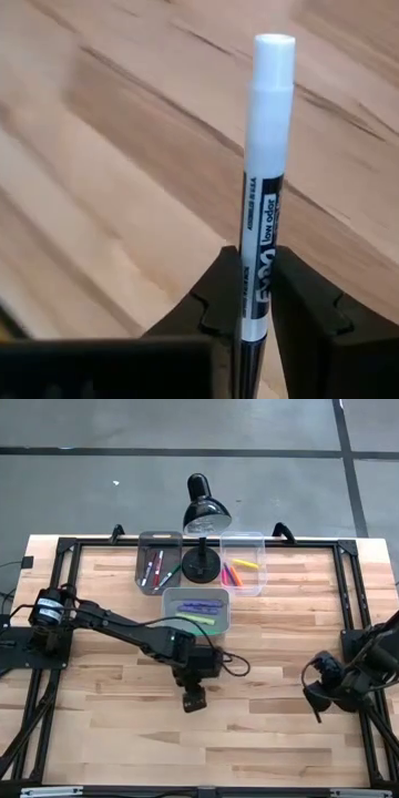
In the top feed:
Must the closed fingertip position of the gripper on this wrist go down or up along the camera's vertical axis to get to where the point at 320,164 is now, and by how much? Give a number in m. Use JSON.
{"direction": "up", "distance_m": 0.033}

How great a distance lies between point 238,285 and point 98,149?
0.505 feet

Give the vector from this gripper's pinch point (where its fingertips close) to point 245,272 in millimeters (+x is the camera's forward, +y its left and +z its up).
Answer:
(-14, 5, -1)

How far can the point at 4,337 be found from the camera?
0.311 metres

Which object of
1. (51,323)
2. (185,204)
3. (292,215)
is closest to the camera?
(292,215)

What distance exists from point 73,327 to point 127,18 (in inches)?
8.11

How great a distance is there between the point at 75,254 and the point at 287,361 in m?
0.191

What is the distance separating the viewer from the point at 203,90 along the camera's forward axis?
0.168 m

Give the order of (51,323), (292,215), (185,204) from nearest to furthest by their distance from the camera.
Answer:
(292,215) → (185,204) → (51,323)

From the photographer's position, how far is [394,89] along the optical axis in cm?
12.8

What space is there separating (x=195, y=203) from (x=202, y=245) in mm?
23

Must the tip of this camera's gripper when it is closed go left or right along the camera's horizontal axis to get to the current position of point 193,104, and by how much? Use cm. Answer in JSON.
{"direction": "left", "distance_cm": 2.0}

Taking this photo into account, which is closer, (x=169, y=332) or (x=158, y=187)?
(x=169, y=332)

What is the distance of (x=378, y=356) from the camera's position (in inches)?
1.63

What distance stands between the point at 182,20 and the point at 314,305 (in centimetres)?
14.5

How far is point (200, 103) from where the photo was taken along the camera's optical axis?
170mm

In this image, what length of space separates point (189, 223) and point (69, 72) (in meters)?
0.111

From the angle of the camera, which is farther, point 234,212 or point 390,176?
point 234,212

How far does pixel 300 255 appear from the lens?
0.162 m

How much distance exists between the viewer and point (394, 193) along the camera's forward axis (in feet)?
0.445

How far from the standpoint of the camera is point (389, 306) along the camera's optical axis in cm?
14.6

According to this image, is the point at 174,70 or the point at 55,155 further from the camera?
the point at 55,155

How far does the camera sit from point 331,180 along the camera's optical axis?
0.482 ft

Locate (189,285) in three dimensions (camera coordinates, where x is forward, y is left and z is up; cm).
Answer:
(19.9, 0.5, -4.7)

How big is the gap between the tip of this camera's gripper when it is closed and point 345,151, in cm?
6.5

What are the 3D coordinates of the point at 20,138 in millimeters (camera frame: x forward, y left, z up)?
(242, 117, 40)

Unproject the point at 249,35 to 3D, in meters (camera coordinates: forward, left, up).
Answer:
(0.151, -0.021, 0.070)
